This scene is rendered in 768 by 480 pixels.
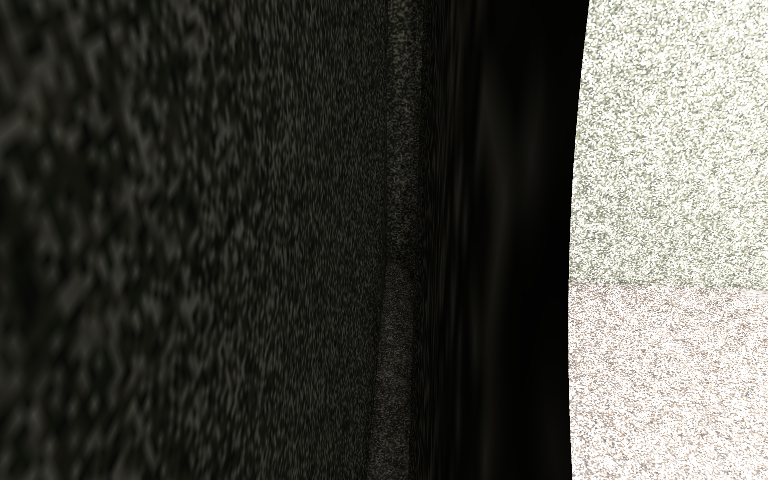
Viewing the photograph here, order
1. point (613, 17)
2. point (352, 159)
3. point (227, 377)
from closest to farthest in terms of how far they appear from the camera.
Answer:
point (227, 377) < point (352, 159) < point (613, 17)

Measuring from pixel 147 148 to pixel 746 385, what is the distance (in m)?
2.32

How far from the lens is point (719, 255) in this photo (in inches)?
95.00

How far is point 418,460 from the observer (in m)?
0.26

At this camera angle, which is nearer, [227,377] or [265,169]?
[227,377]

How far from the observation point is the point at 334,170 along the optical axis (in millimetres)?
865

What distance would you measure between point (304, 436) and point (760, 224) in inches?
88.19

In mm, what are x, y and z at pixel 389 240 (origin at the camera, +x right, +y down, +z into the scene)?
(23, 2, 2612)

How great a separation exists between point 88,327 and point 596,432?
1.96 meters

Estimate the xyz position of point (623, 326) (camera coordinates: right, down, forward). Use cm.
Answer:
(90.3, 32.6, 232.4)

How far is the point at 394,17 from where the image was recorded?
2.08 metres

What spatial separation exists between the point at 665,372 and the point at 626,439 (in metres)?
0.36

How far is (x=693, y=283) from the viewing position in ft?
8.20

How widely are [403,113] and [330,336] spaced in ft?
5.02

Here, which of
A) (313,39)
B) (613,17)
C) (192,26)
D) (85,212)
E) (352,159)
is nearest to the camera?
(85,212)

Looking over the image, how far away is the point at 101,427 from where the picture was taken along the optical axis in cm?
23.2

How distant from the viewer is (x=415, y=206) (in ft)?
7.76

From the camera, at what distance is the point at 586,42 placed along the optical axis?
1973 mm

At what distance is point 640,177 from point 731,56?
483 mm

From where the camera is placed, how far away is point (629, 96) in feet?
6.78

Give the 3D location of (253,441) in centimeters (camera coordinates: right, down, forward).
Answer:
(-9.8, 15.1, 46.1)

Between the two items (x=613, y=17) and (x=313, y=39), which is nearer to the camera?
(x=313, y=39)

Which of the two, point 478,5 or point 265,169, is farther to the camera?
point 265,169
